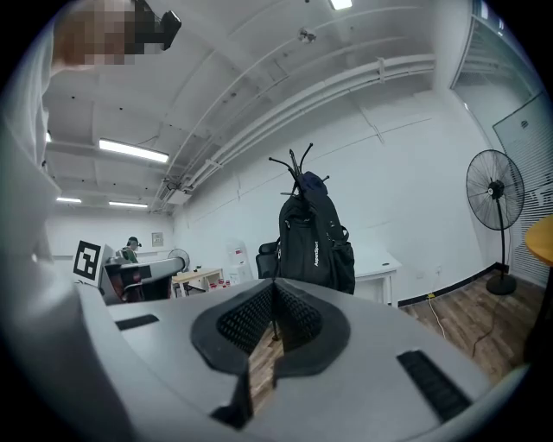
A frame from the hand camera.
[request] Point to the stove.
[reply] I can't spot any stove.
[request] I'd like the distance from the camera to the surface at <260, 217>.
[reply] The camera is 216 cm from the surface at <260, 217>.
[request] Judge whether the surface at <275, 155> lies more than 400 cm away from the camera. Yes or no?
[reply] no
[request] Locate a backpack with one point.
[reply] <316, 242>
